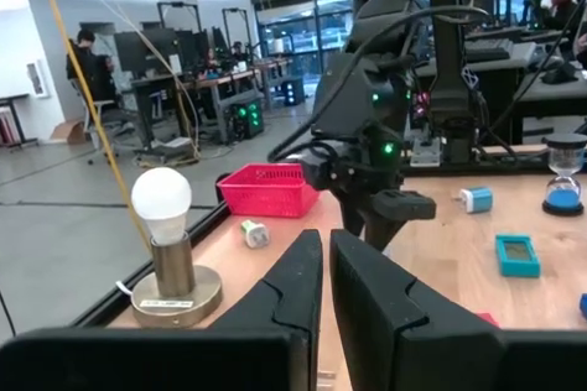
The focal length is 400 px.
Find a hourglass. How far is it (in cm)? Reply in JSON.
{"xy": [562, 204], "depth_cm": 51.1}
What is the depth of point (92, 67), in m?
3.98
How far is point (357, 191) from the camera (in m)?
0.44
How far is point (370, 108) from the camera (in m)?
0.36
